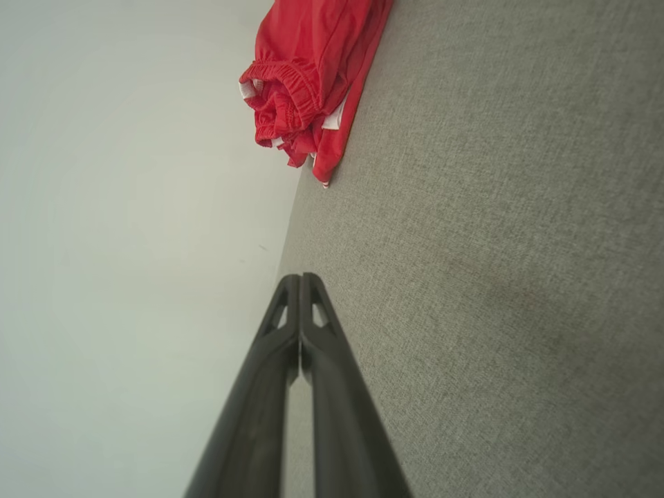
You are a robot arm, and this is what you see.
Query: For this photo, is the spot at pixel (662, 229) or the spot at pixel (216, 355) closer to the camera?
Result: Should be the spot at pixel (662, 229).
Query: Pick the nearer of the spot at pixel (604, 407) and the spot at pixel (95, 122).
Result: Pretty sure it's the spot at pixel (604, 407).
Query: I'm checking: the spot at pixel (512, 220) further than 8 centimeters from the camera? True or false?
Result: true
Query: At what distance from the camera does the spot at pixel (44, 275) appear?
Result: That's 52.9 centimeters.
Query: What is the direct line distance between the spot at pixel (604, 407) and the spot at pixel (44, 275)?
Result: It's about 70.3 centimeters.
